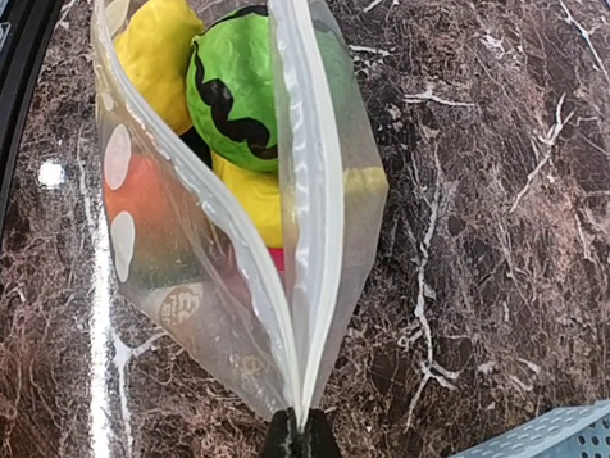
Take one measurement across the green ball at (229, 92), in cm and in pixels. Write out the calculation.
Actual size ≈ 6.4 cm
Opposite edges: (223, 18), (236, 164)
Apparent size = sqrt((236 - 223)^2 + (164 - 18)^2) = 147 px
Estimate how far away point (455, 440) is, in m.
0.275
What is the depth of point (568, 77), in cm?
40.8
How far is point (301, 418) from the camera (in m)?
0.088
